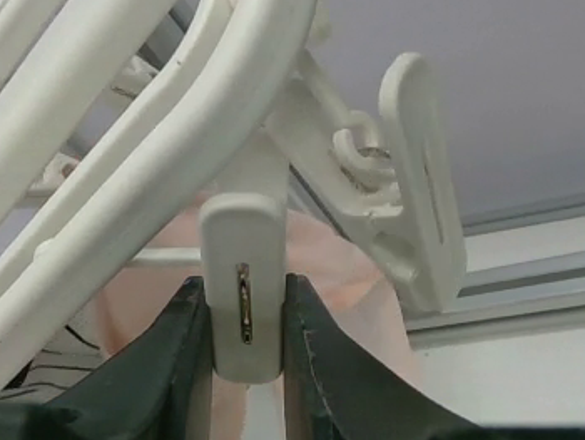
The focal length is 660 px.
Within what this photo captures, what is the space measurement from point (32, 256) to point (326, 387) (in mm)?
62

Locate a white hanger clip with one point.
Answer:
(244,286)

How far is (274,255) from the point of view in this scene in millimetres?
112

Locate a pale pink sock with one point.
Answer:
[343,291]

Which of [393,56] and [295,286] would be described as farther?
[393,56]

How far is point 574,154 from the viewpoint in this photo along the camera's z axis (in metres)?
0.59

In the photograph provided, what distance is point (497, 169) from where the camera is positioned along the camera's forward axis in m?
0.62

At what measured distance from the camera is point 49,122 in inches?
5.90

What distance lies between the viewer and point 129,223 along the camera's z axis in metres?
0.11

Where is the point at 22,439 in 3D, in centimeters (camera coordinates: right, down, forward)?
(-1.4, 1.1, 3.3)

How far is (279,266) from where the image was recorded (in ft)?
0.38

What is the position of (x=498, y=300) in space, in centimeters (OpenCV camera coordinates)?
(16.1, 6.3, 52.4)

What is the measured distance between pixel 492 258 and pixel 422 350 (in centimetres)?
10.1

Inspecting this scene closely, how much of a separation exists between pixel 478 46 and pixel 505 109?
68mm

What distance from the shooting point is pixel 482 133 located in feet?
1.93

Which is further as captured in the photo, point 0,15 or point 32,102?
point 0,15

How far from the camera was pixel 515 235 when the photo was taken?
1.946 ft

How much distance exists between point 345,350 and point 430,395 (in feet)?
1.54

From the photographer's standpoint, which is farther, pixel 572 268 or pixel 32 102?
pixel 572 268
